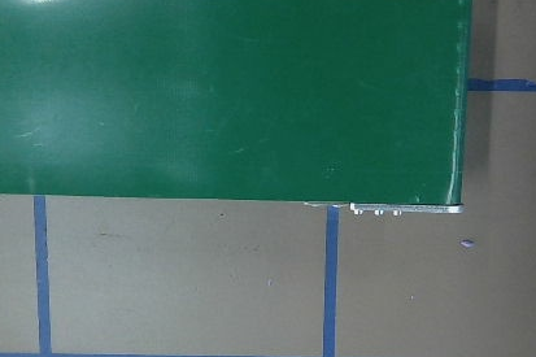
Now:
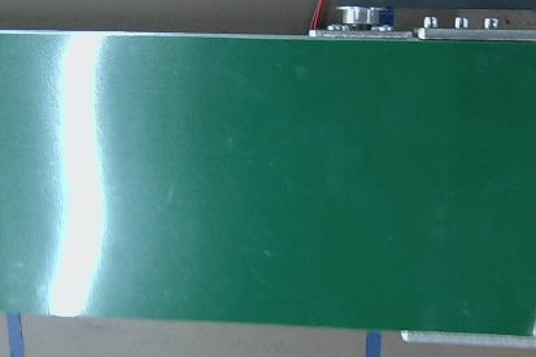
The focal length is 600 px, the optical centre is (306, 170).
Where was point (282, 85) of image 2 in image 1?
[263, 18]
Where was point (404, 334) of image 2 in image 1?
[352, 206]
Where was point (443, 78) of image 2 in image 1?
[375, 13]
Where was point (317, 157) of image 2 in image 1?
[288, 71]
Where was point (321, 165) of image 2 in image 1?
[290, 76]
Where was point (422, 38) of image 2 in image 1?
out of view
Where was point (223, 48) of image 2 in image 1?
out of view
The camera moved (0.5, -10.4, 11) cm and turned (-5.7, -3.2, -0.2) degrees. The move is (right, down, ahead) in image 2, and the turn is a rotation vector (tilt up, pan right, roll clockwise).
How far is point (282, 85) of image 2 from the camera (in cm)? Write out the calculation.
Match in image 1: (263, 18)
Lens distortion: small
Corrected for the turn = (263, 18) rotated by (5.7, 3.2, 0.2) degrees = (296, -47)
Shift in y = -47 - 85 = -132 px
Pixels from centre = -47 - 170 = -217 px
Depth = (focal length × move down - pixels from centre × move ahead) / shift = (600 × (-10.4) - (-217) × 11) / (-132) = (-6240 - (-2387)) / (-132) = -3853 / (-132) = 29.2 cm
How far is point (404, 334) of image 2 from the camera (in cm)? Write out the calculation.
Match in image 1: (352, 206)
Lens distortion: small
Corrected for the turn = (352, 206) rotated by (5.7, 3.2, 0.2) degrees = (386, 146)
Shift in y = 146 - 334 = -188 px
Pixels from centre = 146 - 170 = -24 px
Depth = (focal length × move down - pixels from centre × move ahead) / shift = (600 × (-10.4) - (-24) × 11) / (-188) = (-6240 - (-264)) / (-188) = -5976 / (-188) = 31.8 cm
